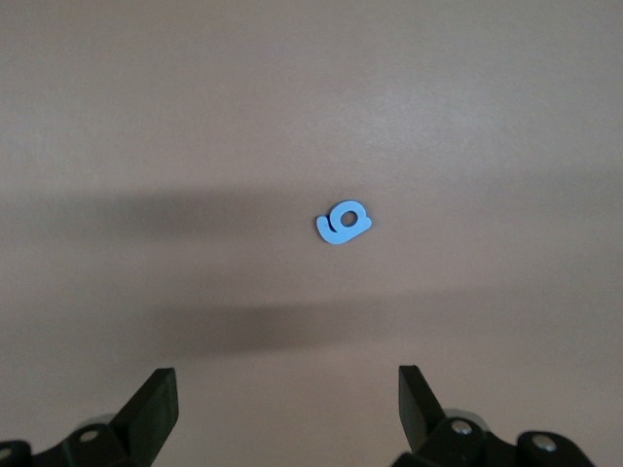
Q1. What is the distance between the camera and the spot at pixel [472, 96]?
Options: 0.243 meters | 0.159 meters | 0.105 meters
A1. 0.243 meters

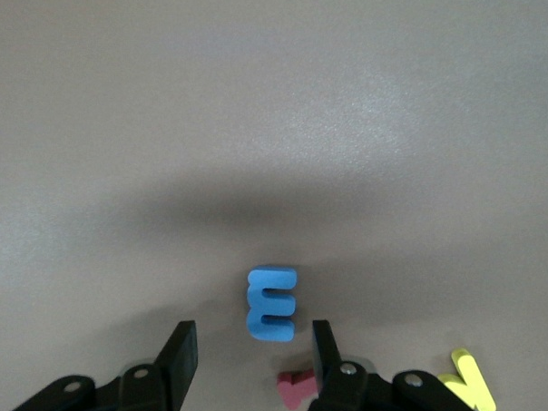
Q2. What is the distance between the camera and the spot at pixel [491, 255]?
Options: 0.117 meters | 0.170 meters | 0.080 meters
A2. 0.170 meters

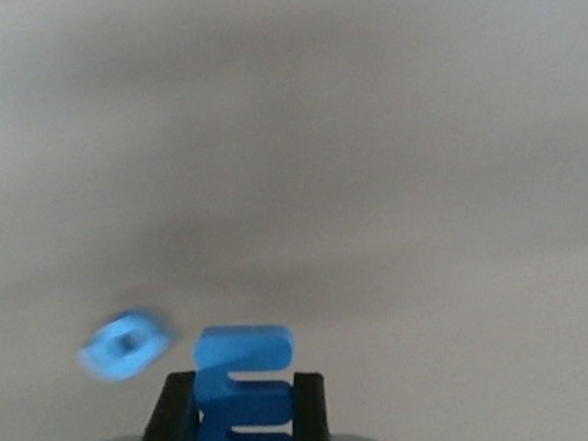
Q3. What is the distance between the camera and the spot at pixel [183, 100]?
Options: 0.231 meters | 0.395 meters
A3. 0.231 meters

